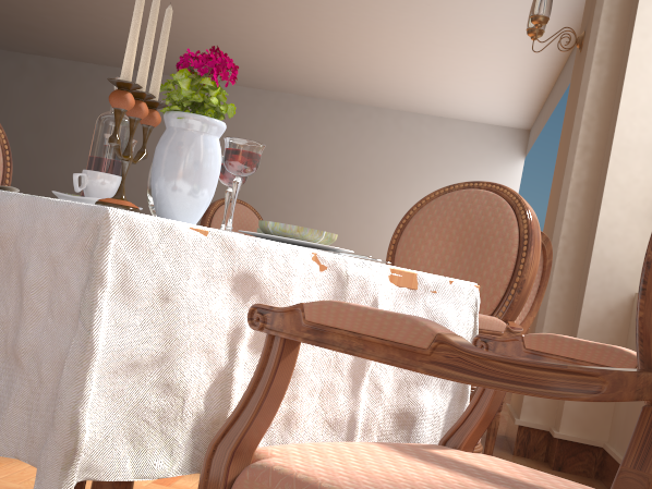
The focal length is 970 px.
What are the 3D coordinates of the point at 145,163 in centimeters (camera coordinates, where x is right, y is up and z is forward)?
(-368, 164, 1954)

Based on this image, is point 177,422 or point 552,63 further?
point 552,63

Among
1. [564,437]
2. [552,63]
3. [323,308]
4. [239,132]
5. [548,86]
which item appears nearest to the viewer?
[323,308]

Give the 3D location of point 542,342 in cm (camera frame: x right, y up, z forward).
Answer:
(30, -14, 138)

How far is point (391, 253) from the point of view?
2.37m

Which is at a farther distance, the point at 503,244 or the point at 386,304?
the point at 503,244

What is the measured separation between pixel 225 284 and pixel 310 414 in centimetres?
26

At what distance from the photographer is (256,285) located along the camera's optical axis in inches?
48.1

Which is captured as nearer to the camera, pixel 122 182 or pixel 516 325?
pixel 122 182

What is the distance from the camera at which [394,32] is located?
43.2 ft

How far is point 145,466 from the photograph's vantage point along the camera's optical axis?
1115 mm

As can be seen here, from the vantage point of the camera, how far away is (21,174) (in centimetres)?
1986

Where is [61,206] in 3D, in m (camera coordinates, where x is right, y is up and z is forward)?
(-0.31, 0.04, 1.10)

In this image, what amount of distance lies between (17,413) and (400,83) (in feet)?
51.4

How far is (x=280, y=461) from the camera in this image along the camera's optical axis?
1086 millimetres

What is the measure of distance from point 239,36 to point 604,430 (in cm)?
1188

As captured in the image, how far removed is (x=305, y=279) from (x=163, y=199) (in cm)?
33

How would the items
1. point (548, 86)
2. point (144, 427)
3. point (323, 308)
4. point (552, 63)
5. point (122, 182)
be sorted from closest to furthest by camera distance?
point (323, 308), point (144, 427), point (122, 182), point (552, 63), point (548, 86)

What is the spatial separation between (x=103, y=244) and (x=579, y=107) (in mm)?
3679

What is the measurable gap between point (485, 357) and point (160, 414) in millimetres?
424

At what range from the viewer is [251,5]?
515 inches

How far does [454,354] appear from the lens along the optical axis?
3.00 ft

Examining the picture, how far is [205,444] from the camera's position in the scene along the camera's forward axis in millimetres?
1193
